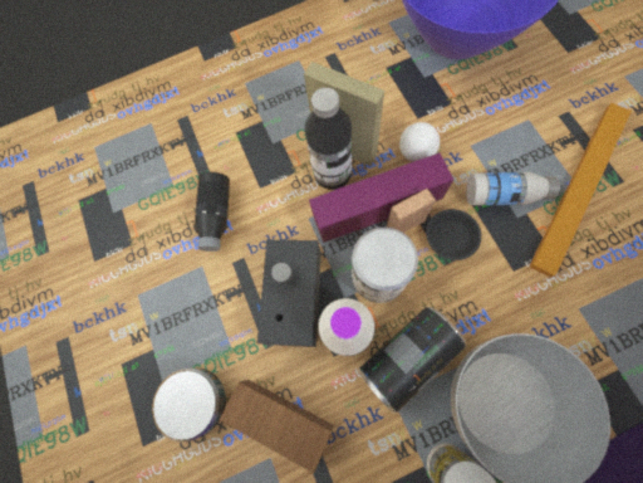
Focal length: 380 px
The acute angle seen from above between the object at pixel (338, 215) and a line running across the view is 20°.
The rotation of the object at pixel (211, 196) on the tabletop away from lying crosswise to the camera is 89°.
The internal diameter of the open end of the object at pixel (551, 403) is 153 millimeters.
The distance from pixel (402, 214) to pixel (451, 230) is 111 millimeters.
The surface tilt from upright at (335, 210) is 90°.
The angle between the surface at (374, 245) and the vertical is 90°.
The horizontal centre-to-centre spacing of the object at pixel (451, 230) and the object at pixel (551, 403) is 220 millimeters.
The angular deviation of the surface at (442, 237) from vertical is 90°.
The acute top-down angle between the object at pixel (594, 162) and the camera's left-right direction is 58°.
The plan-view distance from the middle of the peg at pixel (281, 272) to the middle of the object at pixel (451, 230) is 237 millimeters.
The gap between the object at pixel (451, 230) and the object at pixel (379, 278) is 44 millimeters.
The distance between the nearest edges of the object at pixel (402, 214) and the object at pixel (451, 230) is 6 millimeters.
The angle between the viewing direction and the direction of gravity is 18°.
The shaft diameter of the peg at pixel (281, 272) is 24 millimeters.
